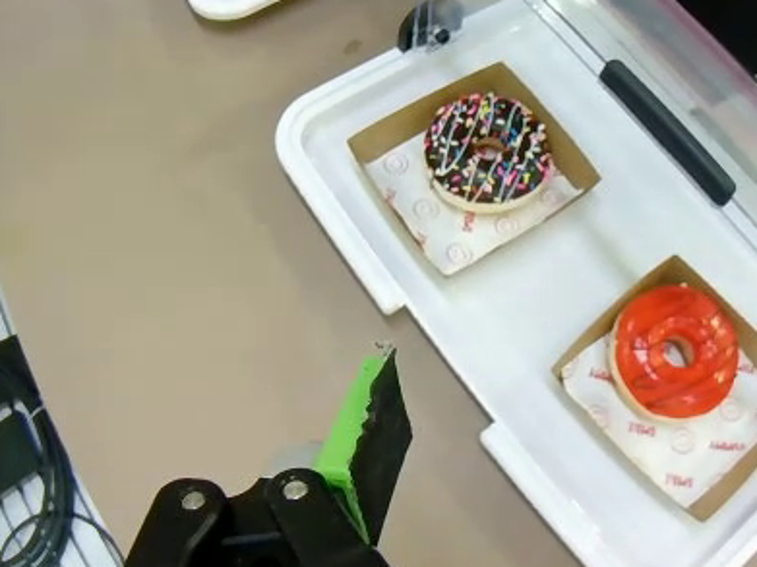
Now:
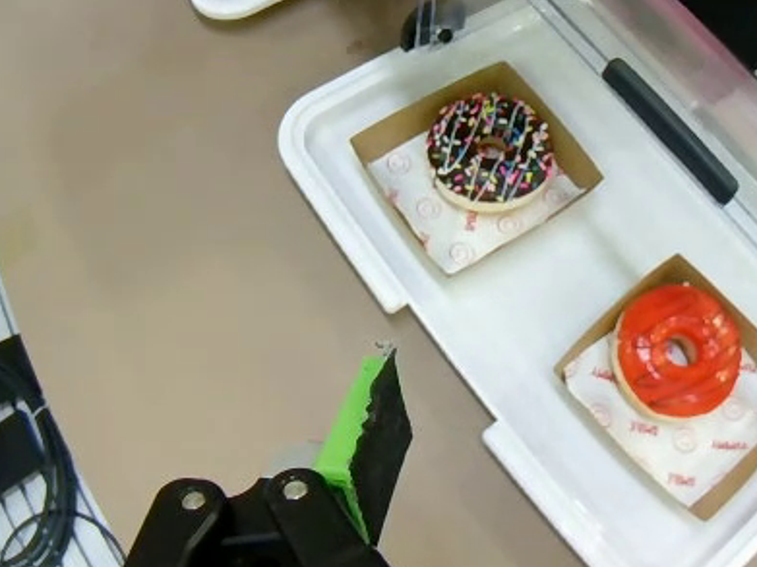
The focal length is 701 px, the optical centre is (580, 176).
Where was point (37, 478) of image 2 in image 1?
[35, 479]
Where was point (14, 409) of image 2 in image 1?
[12, 410]
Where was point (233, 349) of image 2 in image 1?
[230, 350]
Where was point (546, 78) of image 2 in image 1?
[544, 79]
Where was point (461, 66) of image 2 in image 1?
[459, 67]
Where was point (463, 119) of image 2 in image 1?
[460, 119]
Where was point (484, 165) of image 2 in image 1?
[482, 166]
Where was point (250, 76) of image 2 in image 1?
[248, 77]
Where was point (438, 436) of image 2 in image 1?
[436, 437]
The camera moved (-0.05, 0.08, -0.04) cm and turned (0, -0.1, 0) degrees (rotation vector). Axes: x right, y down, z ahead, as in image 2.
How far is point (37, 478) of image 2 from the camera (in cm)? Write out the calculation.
Same point in image 1: (35, 479)
Lens distortion: too large to triangulate
Estimated depth ≈ 44.7 cm
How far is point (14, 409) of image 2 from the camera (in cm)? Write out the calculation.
Same point in image 1: (12, 410)
Lens distortion: too large to triangulate
Estimated depth ≈ 46.4 cm
